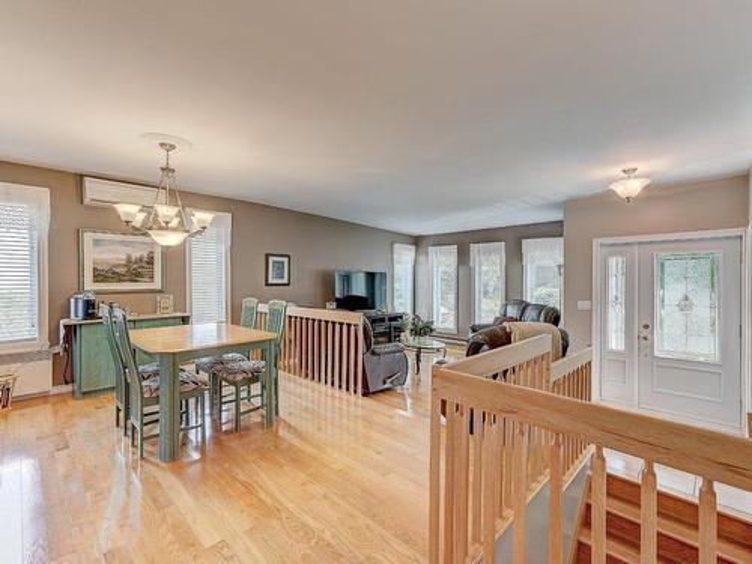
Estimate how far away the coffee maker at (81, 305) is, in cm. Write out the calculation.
Edge pixels: (83, 292), (83, 320)
Physical size ≈ 30.6 cm
Size in the image = 320 - 292 = 28 px
Focal length ≈ 390 px
Depth = focal length · physical size / size in the image = 390 · 30.6 / 28 = 426.2 cm
